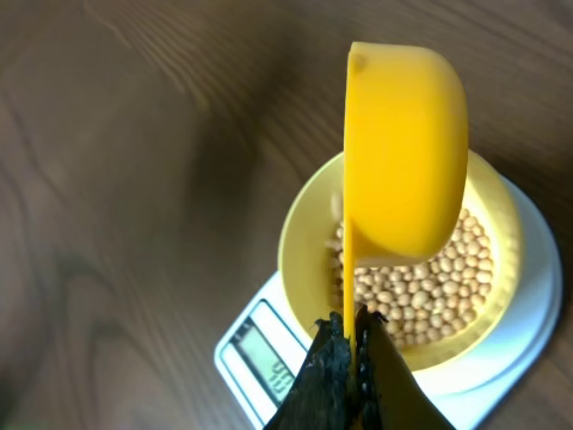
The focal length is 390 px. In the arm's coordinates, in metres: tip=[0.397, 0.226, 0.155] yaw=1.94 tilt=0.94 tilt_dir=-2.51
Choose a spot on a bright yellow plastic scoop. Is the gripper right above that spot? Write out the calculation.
Bright yellow plastic scoop: at (406, 126)
Going straight down, the gripper lands at: (422, 382)
Error right in the picture ~ 0.024 m (measured parallel to the ground, though from here the point appears left of the landing spot)
Error up in the picture ~ 0.049 m
Picture right, in the arm's axes = (cos(yaw), sin(yaw)) = (cos(1.94), sin(1.94)) = (-0.361, 0.933)
Picture up, in the arm's axes = (-sin(yaw), cos(yaw)) = (-0.933, -0.361)
Move = error right * picture right + error up * picture up = 0.024 * (-0.361, 0.933) + 0.049 * (-0.933, -0.361) = (-0.054, 0.005) m
New position = tip + move = (0.397, 0.226) + (-0.054, 0.005) = (0.343, 0.231) m
Distance to move = sqrt((-0.054)**2 + 0.005**2) = 0.054 m
Lined up (within 0.02 m)? 0.054 >= 0.02, so no
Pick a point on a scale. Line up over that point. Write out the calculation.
Scale: at (260, 352)
Going straight down, the gripper lands at: (422, 382)
Error right in the picture ~ -0.110 m
Error up in the picture ~ 0.020 m
Picture right, in the arm's axes = (cos(yaw), sin(yaw)) = (cos(1.94), sin(1.94)) = (-0.361, 0.933)
Picture up, in the arm's axes = (-sin(yaw), cos(yaw)) = (-0.933, -0.361)
Move = error right * picture right + error up * picture up = -0.110 * (-0.361, 0.933) + 0.020 * (-0.933, -0.361) = (0.021, -0.110) m
New position = tip + move = (0.397, 0.226) + (0.021, -0.110) = (0.418, 0.116) m
Distance to move = sqrt(0.021**2 + (-0.110)**2) = 0.112 m
Lined up before the move (within 0.02 m)? 0.112 >= 0.02, so no
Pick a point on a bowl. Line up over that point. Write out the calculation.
Bowl: at (310, 225)
Going straight down, the gripper lands at: (422, 382)
Error right in the picture ~ -0.050 m
Error up in the picture ~ 0.081 m
Picture right, in the arm's axes = (cos(yaw), sin(yaw)) = (cos(1.94), sin(1.94)) = (-0.361, 0.933)
Picture up, in the arm's axes = (-sin(yaw), cos(yaw)) = (-0.933, -0.361)
Move = error right * picture right + error up * picture up = -0.050 * (-0.361, 0.933) + 0.081 * (-0.933, -0.361) = (-0.058, -0.076) m
New position = tip + move = (0.397, 0.226) + (-0.058, -0.076) = (0.339, 0.150) m
Distance to move = sqrt((-0.058)**2 + (-0.076)**2) = 0.096 m
Lined up before the move (within 0.02 m)? 0.096 >= 0.02, so no
